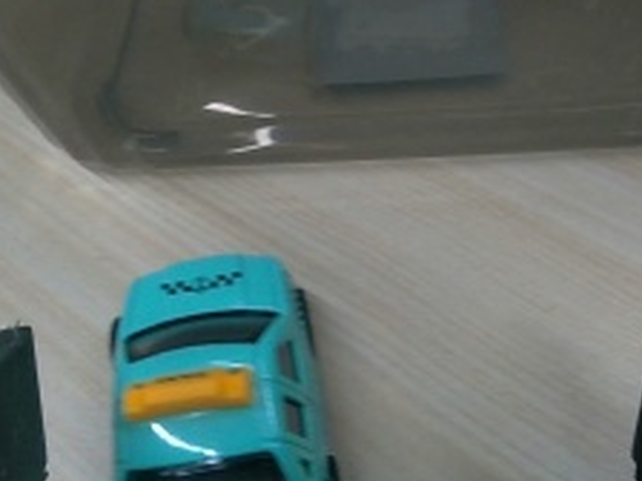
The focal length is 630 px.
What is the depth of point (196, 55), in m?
0.181
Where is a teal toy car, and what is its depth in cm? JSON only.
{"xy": [222, 436], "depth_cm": 9.9}
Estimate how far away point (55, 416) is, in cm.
13.9
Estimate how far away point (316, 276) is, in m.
0.146
